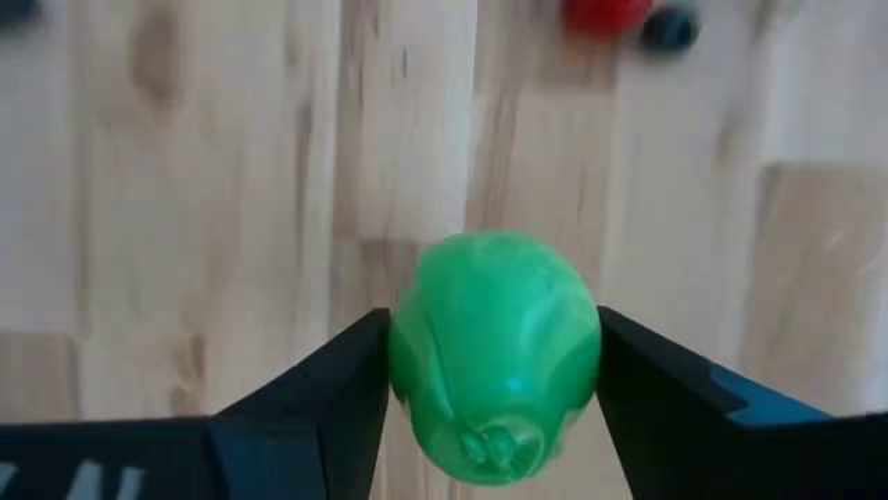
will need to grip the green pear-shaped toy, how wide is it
I'd estimate 0.042 m.
